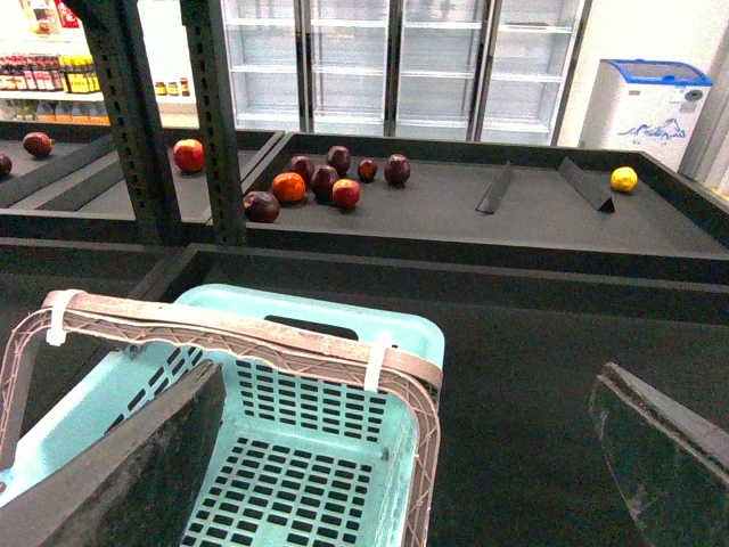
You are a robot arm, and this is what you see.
pixel [197, 427] distance to camera: 0.086 meters.
pixel [223, 479] to pixel [411, 368] depth separation: 0.258 meters.
pixel [358, 443] vs pixel [105, 496] nearer: Pixel [105, 496].
distance between pixel [411, 368] and pixel [223, 479]: 0.364 meters.
